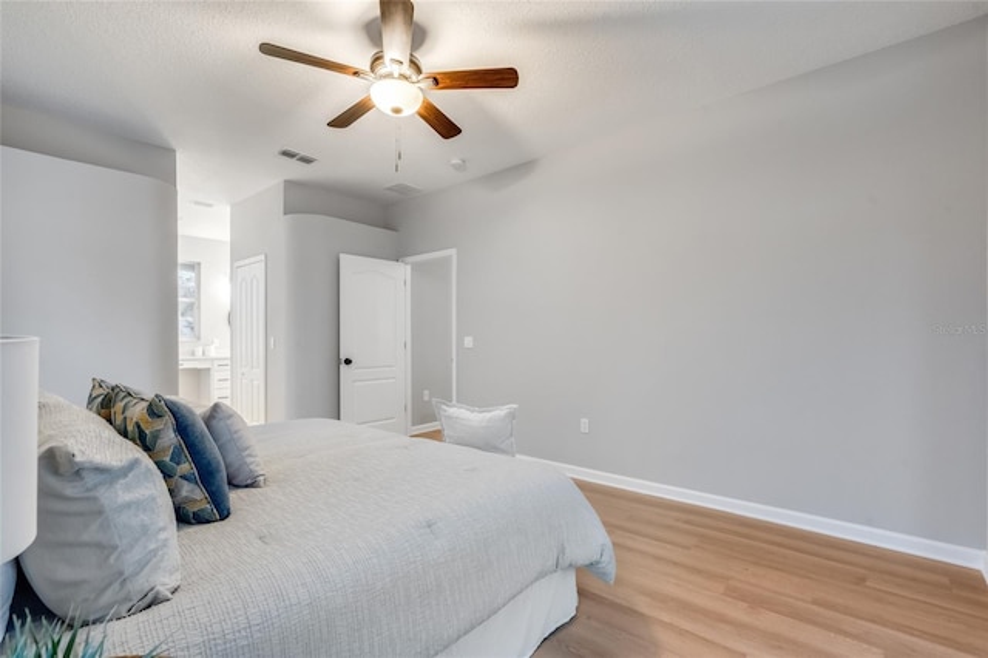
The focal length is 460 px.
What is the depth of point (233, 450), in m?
1.69
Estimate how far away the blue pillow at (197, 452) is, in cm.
142.2
